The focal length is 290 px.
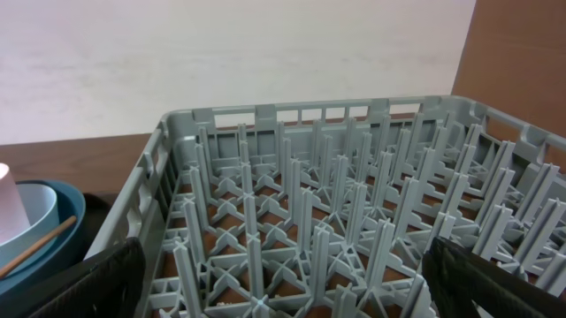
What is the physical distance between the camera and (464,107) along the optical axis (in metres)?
0.461

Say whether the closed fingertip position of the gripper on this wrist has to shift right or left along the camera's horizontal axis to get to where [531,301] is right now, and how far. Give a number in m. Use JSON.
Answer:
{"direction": "right", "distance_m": 0.052}

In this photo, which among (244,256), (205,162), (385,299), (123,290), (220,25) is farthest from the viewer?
(220,25)

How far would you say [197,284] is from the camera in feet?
0.822

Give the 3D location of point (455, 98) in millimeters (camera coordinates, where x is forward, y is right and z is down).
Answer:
(465, 287, -97)

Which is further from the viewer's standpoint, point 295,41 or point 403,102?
point 295,41

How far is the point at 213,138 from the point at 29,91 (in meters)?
0.366

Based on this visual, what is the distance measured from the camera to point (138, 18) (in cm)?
48.4

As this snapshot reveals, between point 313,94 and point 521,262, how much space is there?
1.421 ft

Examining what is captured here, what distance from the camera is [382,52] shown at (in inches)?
23.01

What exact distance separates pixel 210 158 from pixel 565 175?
43.4cm

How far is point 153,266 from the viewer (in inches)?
10.64

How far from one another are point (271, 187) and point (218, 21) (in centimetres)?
31.6

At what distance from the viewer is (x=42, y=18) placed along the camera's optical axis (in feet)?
1.513

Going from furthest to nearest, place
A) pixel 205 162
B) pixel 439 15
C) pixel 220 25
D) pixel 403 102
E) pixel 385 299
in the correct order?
1. pixel 439 15
2. pixel 220 25
3. pixel 403 102
4. pixel 205 162
5. pixel 385 299

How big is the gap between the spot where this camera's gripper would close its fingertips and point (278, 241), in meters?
0.223

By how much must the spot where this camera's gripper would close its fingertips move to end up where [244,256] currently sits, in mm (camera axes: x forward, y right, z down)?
(189, -35, 63)

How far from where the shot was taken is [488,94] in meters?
0.555

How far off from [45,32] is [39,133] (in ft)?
0.635

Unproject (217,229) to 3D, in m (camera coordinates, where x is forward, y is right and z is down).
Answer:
(0.321, -0.071, 0.080)

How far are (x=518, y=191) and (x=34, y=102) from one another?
2.575 ft

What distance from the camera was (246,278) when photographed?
27.3 centimetres

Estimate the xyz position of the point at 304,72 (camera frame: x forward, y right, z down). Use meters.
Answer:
(0.578, 0.049, -0.171)

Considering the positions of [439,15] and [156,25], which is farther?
[439,15]

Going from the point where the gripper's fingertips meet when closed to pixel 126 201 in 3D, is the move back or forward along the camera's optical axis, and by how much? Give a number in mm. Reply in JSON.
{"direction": "forward", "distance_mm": 142}

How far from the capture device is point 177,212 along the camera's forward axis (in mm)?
348
